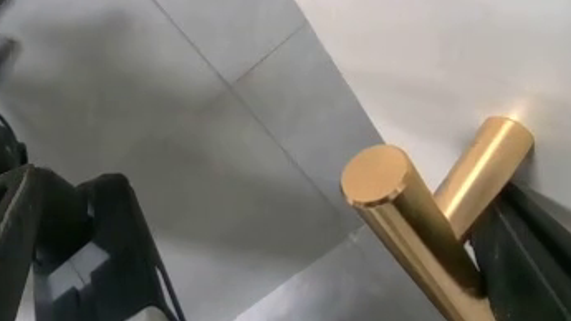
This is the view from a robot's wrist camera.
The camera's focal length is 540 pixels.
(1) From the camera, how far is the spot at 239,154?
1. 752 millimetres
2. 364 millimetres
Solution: 1
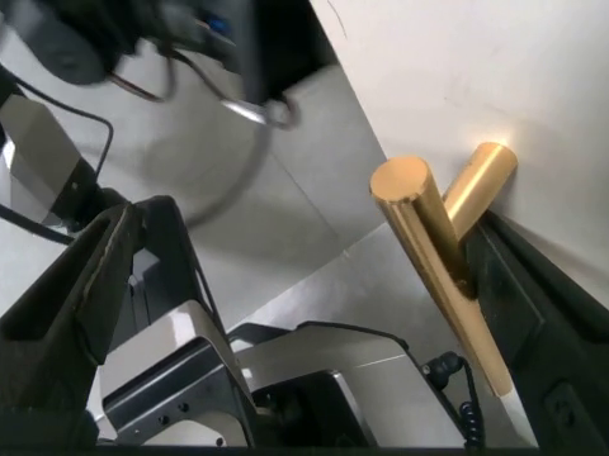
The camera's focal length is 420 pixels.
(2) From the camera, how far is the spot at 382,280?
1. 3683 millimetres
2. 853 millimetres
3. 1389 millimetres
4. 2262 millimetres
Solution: 2
